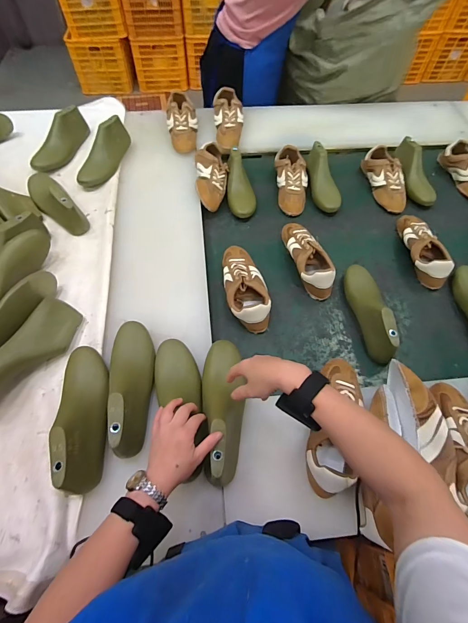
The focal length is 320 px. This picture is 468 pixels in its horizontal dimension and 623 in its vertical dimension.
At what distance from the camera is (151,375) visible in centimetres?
63.5

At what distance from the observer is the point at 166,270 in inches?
31.18

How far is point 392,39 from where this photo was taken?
3.542ft

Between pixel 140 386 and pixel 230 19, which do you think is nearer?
pixel 140 386

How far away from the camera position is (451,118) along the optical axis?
1160mm

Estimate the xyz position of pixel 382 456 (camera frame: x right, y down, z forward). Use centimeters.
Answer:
(16.1, 15.7, 34.5)

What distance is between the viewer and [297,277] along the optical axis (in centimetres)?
84.3

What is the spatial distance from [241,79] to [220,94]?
0.131 metres

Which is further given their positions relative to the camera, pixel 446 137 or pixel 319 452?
pixel 446 137

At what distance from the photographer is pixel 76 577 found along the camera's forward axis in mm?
363

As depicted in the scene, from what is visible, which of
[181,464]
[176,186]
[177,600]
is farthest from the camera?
[176,186]

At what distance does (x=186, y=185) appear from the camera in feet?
3.131

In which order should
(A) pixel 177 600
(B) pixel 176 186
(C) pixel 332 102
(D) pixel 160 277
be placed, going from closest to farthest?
1. (A) pixel 177 600
2. (D) pixel 160 277
3. (B) pixel 176 186
4. (C) pixel 332 102

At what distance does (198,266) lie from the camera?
2.676 feet

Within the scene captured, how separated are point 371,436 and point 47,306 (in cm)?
65.7

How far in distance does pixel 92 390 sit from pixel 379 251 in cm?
80.8

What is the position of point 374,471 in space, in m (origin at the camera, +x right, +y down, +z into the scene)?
(0.153, 0.173, 0.344)

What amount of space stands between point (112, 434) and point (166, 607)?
0.314 meters

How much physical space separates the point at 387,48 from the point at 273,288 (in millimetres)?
995

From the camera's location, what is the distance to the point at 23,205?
0.856m

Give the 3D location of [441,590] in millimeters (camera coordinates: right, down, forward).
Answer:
(152, 204, 232)

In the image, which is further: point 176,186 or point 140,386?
point 176,186

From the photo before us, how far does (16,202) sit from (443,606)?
1.084 m
